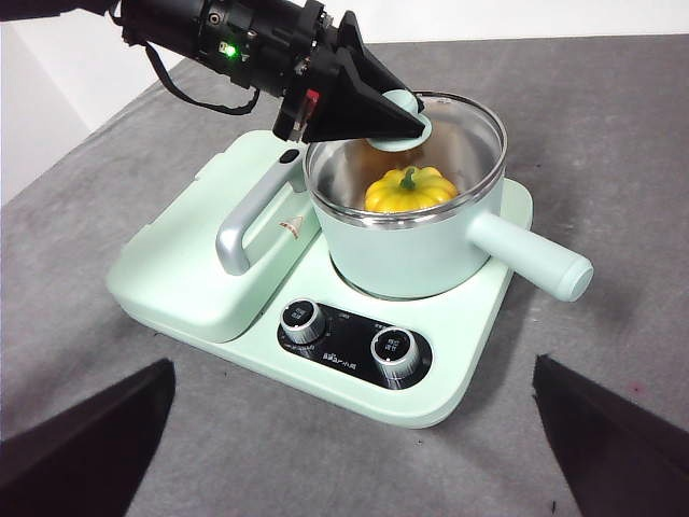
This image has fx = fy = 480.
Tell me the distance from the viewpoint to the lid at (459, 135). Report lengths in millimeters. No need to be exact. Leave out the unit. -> 386
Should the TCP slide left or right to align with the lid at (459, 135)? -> right
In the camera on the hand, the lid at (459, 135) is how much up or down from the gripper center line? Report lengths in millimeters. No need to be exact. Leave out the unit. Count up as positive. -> +23
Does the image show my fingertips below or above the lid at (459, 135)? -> below
